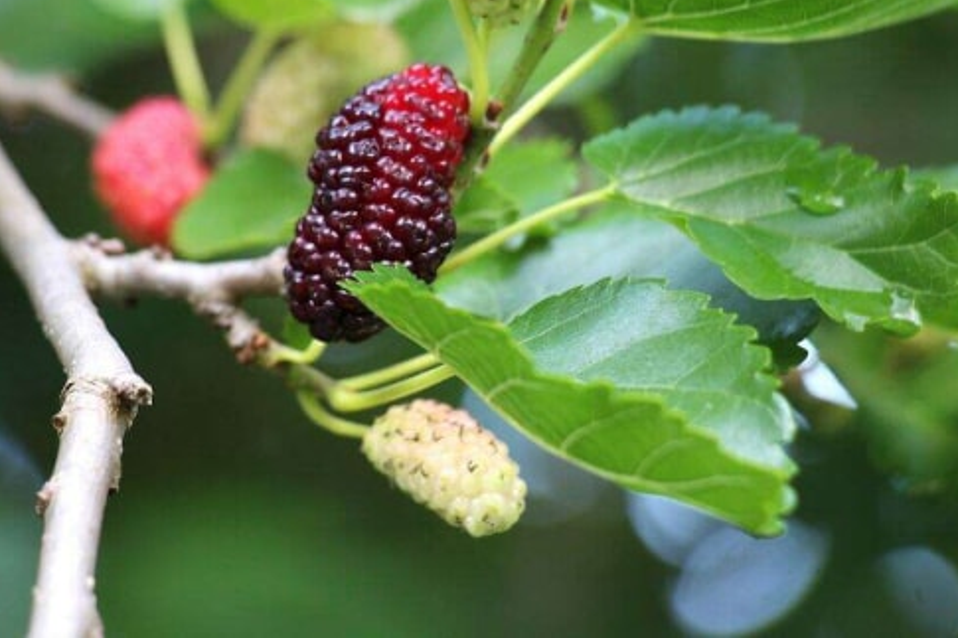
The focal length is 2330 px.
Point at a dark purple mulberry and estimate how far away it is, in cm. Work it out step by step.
Location: (378, 196)
Endpoints: (315, 334), (437, 66)
Size in the image = sqrt((437 - 315)^2 + (334 - 66)^2) = 294 px
Real size: about 2.6 cm
Depth = focal length * real size / size in the image = 2330 * 2.6 / 294 = 20.6 cm
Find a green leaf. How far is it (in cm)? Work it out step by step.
Location: (621, 386)
Endpoints: (356, 283), (791, 465)
Size in the image = sqrt((791 - 356)^2 + (465 - 283)^2) = 472 px
Real size: about 3.8 cm
Depth = focal length * real size / size in the image = 2330 * 3.8 / 472 = 18.8 cm
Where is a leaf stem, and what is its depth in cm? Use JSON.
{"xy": [459, 14], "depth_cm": 20.6}
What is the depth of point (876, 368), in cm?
29.6
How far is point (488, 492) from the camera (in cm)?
19.8
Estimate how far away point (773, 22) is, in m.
0.210
